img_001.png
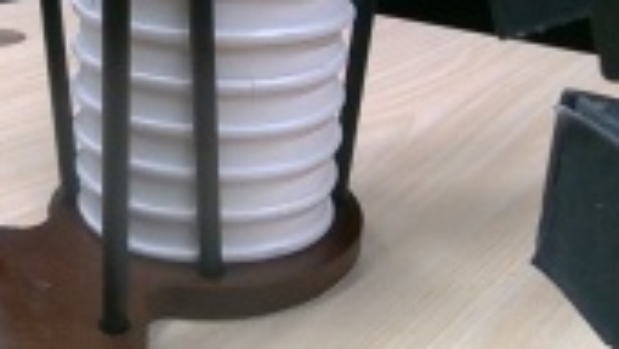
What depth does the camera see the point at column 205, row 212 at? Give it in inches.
8.8
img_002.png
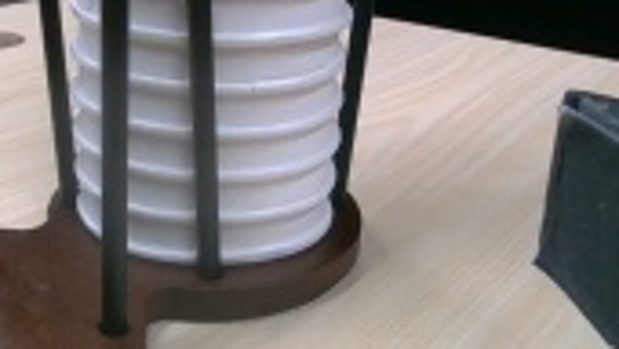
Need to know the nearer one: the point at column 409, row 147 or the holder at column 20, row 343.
holder at column 20, row 343
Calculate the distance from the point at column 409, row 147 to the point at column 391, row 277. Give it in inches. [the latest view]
4.5
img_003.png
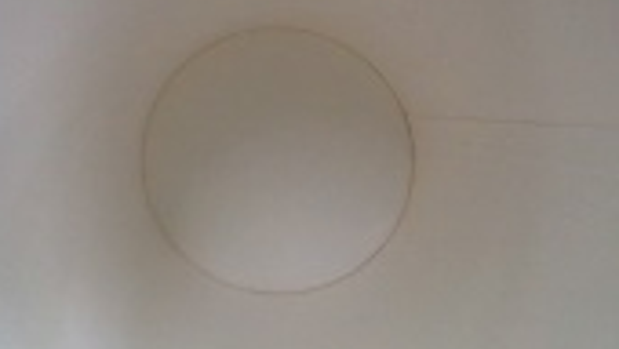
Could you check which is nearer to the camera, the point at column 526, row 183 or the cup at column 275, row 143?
point at column 526, row 183
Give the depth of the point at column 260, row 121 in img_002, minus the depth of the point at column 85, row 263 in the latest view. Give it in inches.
4.9
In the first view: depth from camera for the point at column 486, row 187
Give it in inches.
13.1
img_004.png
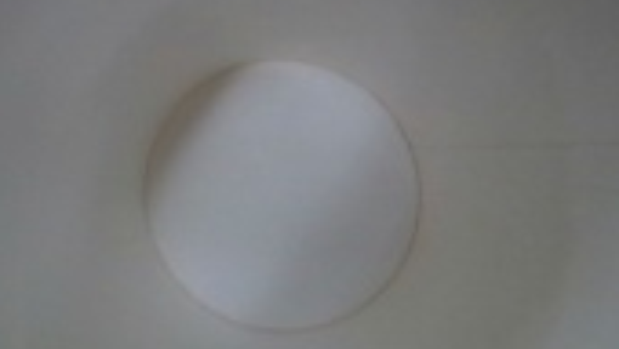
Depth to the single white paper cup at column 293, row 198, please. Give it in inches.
5.5
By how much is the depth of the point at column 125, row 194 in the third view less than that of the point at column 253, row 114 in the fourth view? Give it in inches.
0.9
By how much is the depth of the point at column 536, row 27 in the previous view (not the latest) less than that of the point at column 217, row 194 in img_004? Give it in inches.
2.1
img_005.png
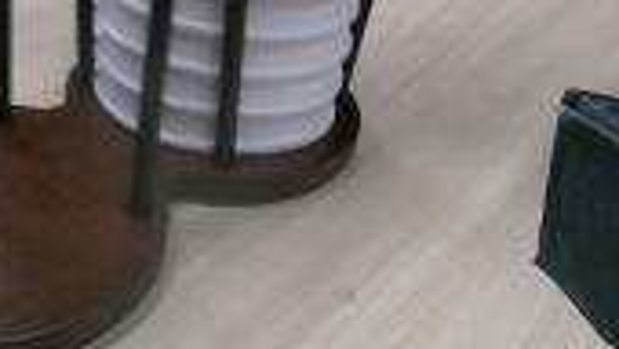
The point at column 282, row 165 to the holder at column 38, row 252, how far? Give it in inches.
3.4
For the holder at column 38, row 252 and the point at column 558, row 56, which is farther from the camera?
point at column 558, row 56
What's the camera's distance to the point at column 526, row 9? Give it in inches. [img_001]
10.0
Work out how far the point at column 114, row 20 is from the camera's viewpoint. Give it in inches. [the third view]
3.5
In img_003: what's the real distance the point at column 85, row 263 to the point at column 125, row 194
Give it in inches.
0.6
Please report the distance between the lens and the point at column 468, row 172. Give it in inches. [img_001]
13.6
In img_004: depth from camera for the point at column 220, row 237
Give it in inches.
5.5
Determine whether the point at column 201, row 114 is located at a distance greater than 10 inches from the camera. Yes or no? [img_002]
No
